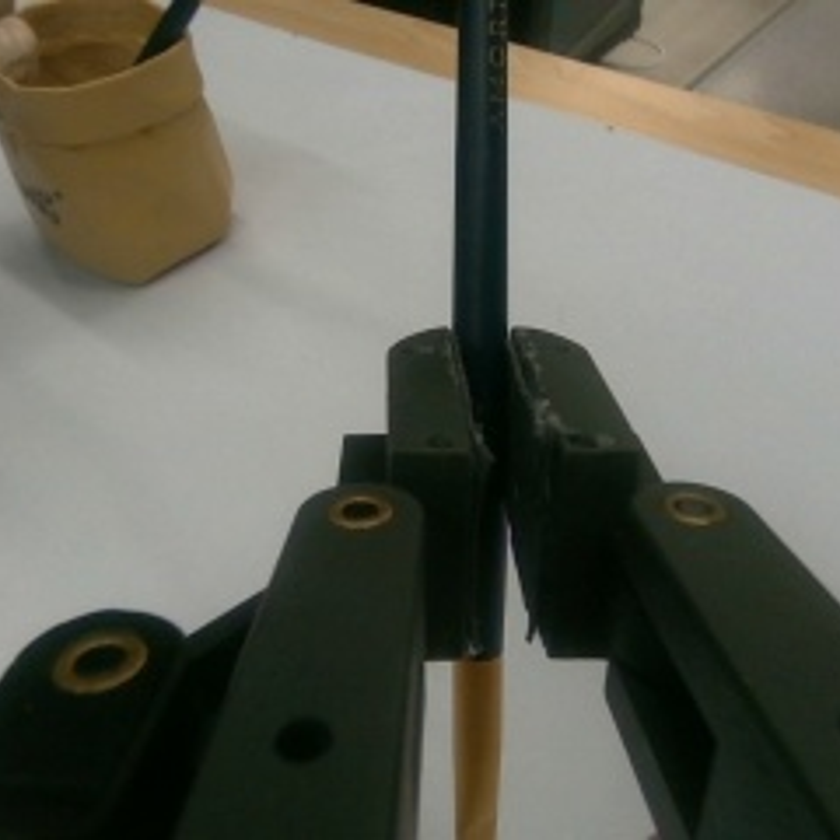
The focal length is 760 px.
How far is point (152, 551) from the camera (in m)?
0.209
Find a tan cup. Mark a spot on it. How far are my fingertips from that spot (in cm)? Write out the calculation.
Where the fingertips would meet: pixel (486, 464), depth ≈ 11.2 cm
Tan cup: pixel (103, 124), depth ≈ 23.9 cm
Ahead = object depth − fingertip depth = 23.9 − 11.2 = 12.7 cm
Right of the fingertips ≈ -11.1 cm
Down from the fingertips ≈ -10.0 cm
Straight-line distance = √(ahead² + right² + down²) = √(12.7² + (-11.1)² + (-10.0)²) = 19.6 cm
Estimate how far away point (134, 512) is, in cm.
21.7
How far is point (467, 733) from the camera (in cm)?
10.4
